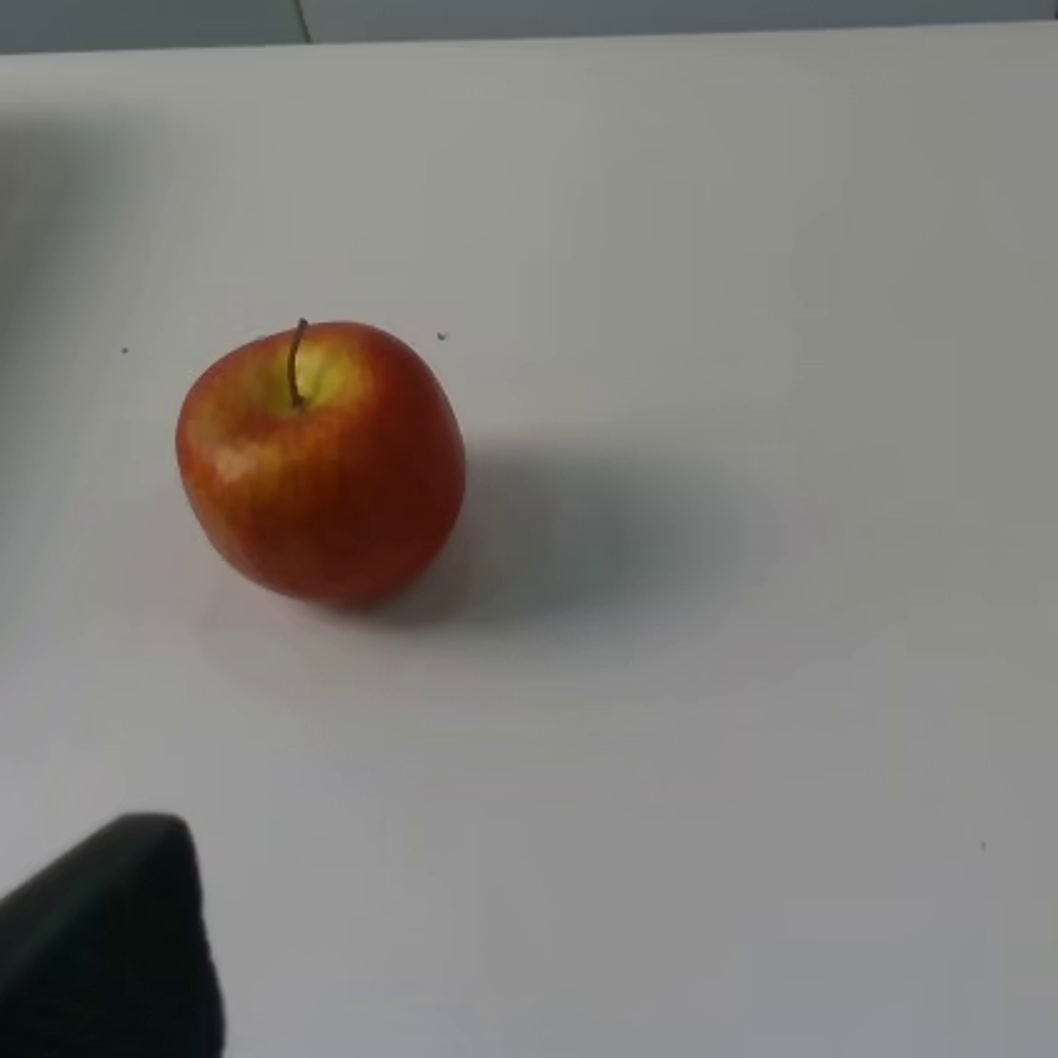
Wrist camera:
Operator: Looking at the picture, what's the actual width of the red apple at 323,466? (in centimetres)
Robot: approx. 7.7 centimeters
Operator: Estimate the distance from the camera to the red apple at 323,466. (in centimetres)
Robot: approx. 41.8 centimeters
